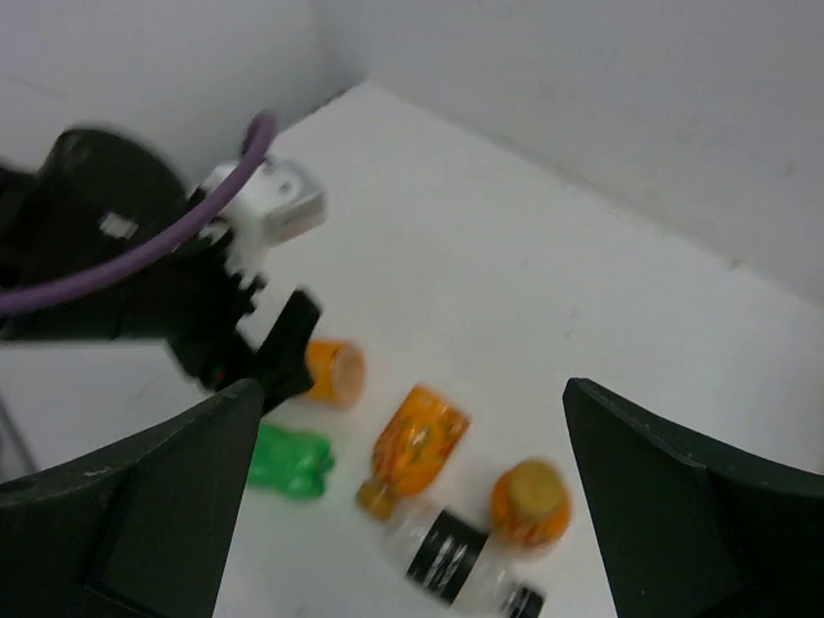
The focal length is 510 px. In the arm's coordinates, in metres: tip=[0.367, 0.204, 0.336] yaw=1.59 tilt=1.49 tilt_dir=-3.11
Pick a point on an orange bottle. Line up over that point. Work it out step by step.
Orange bottle: at (428, 425)
Spot straight below the gripper: (447, 576)
Gap right in the image ≈ -0.012 m
Gap up in the image ≈ 0.114 m
Image right, in the arm's axes = (cos(yaw), sin(yaw)) = (cos(1.59), sin(1.59)) = (-0.019, 1.000)
Image up, in the arm's axes = (-sin(yaw), cos(yaw)) = (-1.000, -0.019)
Move = gap right · image right + gap up · image up = -0.012 · (-0.019, 1.000) + 0.114 · (-1.000, -0.019) = (-0.114, -0.014) m
Goal = tip + move = (0.367, 0.204) + (-0.114, -0.014) = (0.253, 0.190) m
Distance to move = √((-0.114)² + (-0.014)²) = 0.115 m
Lined up before moving (within 0.02 m)? 0.115 ≥ 0.02, so no
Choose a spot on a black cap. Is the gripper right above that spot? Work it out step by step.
Black cap: at (533, 598)
Spot straight below the gripper: (447, 576)
Gap right in the image ≈ 0.064 m
Gap up in the image ≈ -0.013 m
Image right, in the arm's axes = (cos(yaw), sin(yaw)) = (cos(1.59), sin(1.59)) = (-0.019, 1.000)
Image up, in the arm's axes = (-sin(yaw), cos(yaw)) = (-1.000, -0.019)
Move = gap right · image right + gap up · image up = 0.064 · (-0.019, 1.000) + (-0.013) · (-1.000, -0.019) = (0.012, 0.064) m
Goal = tip + move = (0.367, 0.204) + (0.012, 0.064) = (0.379, 0.268) m
Distance to move = √(0.012² + 0.064²) = 0.065 m
Lined up (within 0.02 m)? 0.065 ≥ 0.02, so no
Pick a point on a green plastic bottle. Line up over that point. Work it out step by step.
Green plastic bottle: at (292, 462)
Spot straight below the gripper: (447, 576)
Gap right in the image ≈ -0.134 m
Gap up in the image ≈ 0.095 m
Image right, in the arm's axes = (cos(yaw), sin(yaw)) = (cos(1.59), sin(1.59)) = (-0.019, 1.000)
Image up, in the arm's axes = (-sin(yaw), cos(yaw)) = (-1.000, -0.019)
Move = gap right · image right + gap up · image up = -0.134 · (-0.019, 1.000) + 0.095 · (-1.000, -0.019) = (-0.092, -0.136) m
Goal = tip + move = (0.367, 0.204) + (-0.092, -0.136) = (0.275, 0.068) m
Distance to move = √((-0.092)² + (-0.136)²) = 0.164 m
Lined up before moving (within 0.02 m)? 0.164 ≥ 0.02, so no
